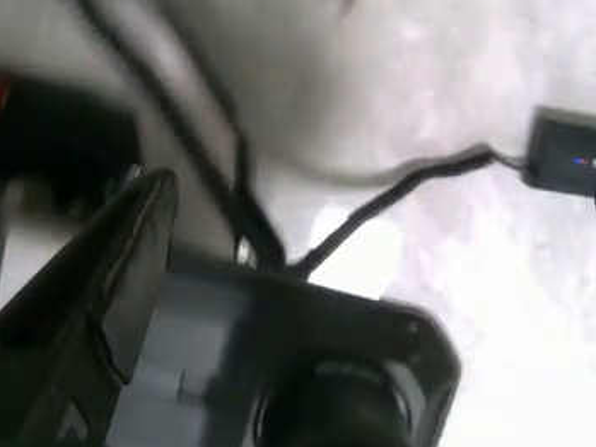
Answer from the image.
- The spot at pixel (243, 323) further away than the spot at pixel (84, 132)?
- No.
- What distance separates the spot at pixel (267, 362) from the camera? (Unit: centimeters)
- 33.9 cm.
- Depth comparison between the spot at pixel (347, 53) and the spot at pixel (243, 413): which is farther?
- The spot at pixel (347, 53).
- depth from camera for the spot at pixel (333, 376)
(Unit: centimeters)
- 33.3 cm.
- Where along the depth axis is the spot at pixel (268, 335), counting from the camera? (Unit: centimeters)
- 33.8 cm.
